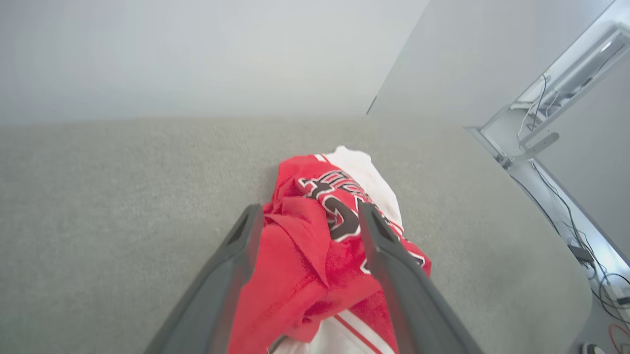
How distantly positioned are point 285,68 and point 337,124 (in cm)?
19.4

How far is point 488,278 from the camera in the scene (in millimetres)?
327

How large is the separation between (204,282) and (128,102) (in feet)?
1.65

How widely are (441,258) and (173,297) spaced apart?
1.022 ft

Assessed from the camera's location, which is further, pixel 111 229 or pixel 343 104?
pixel 343 104

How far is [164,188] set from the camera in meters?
0.26

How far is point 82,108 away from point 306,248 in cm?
49.2

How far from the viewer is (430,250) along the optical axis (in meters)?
0.32

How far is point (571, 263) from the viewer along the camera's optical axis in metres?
0.41

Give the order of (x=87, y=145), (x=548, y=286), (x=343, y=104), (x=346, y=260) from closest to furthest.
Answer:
(x=346, y=260), (x=87, y=145), (x=548, y=286), (x=343, y=104)

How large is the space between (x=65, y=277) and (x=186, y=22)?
380 millimetres

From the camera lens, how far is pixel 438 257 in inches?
12.47

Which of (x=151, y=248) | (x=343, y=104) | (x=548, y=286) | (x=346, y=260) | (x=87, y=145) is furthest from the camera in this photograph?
(x=343, y=104)

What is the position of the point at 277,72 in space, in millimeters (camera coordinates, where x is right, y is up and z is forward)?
(-79, 215, 527)

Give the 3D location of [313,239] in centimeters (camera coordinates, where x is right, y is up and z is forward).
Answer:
(0.0, -4.8, 16.8)

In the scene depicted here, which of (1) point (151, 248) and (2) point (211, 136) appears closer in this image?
(1) point (151, 248)

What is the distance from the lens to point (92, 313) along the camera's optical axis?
0.18 meters

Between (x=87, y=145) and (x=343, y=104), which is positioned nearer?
(x=87, y=145)

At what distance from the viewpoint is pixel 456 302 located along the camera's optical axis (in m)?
0.29

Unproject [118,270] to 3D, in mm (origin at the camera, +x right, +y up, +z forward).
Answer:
(-168, -87, 202)

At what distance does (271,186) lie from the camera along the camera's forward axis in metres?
0.30

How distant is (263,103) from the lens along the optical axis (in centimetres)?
57.4

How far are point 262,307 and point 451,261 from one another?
277mm
